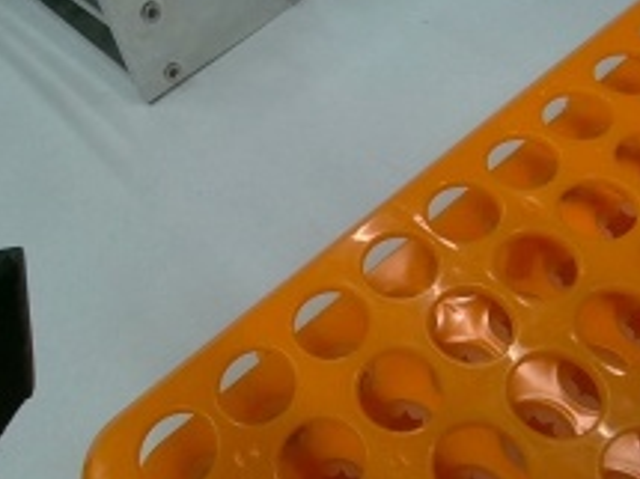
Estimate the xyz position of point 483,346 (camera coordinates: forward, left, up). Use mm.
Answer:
(149, -37, -24)

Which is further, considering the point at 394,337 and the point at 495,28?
the point at 495,28

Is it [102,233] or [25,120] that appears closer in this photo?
[102,233]

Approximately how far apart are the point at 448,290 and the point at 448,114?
116 mm

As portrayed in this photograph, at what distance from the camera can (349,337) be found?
6.12 inches

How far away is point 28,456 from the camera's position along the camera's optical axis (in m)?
0.194

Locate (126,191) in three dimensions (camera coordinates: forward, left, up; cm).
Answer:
(25.1, 7.7, 1.9)

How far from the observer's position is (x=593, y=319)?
148mm

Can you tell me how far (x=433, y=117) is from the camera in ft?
0.826

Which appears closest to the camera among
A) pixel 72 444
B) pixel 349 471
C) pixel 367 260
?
pixel 349 471

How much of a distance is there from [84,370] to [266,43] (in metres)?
0.165

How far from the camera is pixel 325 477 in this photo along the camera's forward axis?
139mm

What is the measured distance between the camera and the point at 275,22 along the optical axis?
29.9 cm

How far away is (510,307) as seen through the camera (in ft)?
0.492

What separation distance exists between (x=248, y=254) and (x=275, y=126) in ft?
0.203

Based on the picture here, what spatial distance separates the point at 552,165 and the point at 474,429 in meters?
0.075

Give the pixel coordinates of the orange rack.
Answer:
[593,310]

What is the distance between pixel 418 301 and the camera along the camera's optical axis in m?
0.153
